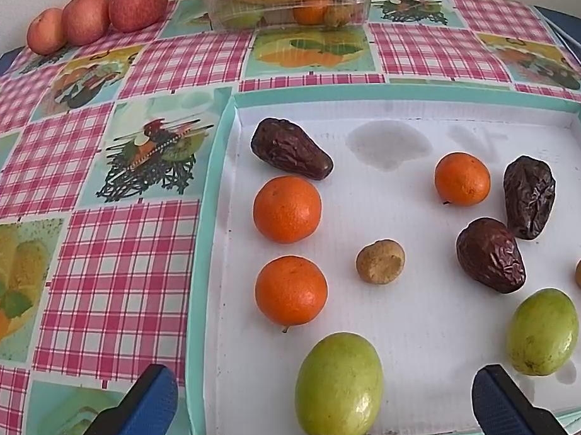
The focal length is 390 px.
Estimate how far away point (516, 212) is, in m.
0.21
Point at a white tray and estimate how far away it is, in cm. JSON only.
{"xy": [434, 325], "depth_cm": 20.3}
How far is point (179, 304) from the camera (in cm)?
21.5
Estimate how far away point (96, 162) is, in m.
0.27
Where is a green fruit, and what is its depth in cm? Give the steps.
Location: (339, 384)
Edges: (297, 379), (381, 394)
Span in the image = √((381 − 297)² + (394 − 379)²) = 85 px
Actual span ≈ 3.7 cm
Depth = focal length × actual span ÷ span in the image = 390 × 3.7 ÷ 85 = 17.0 cm
